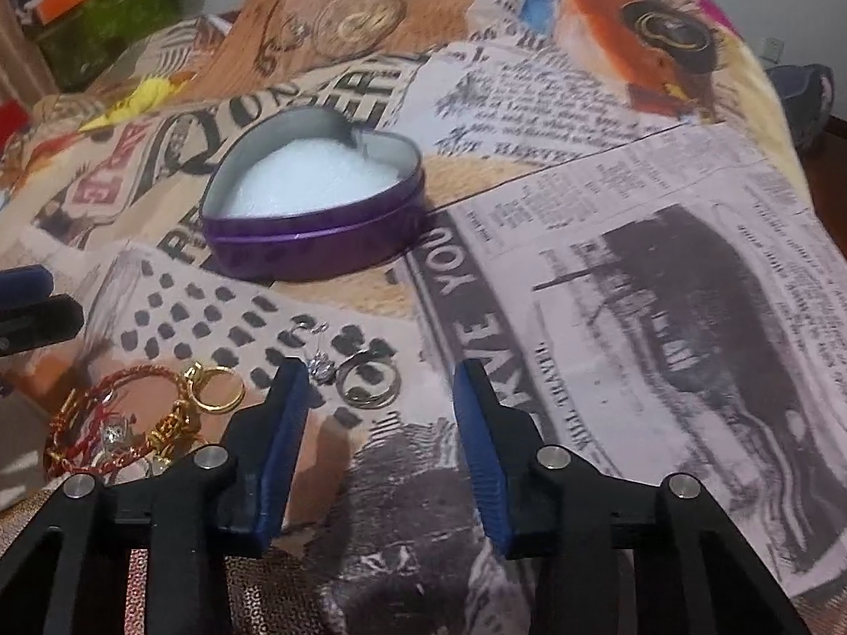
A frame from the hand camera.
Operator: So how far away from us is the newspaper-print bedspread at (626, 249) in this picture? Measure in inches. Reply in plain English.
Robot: The newspaper-print bedspread at (626, 249) is at a depth of 6.7 in.
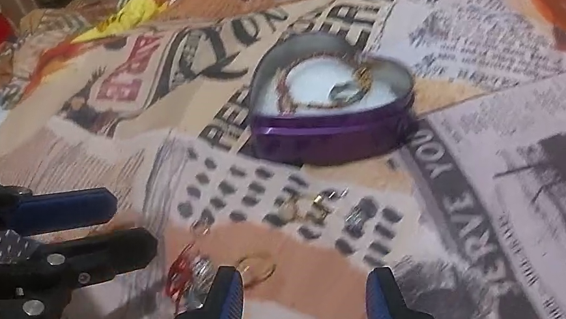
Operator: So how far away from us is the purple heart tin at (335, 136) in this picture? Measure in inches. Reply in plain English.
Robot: The purple heart tin at (335, 136) is at a depth of 8.6 in.
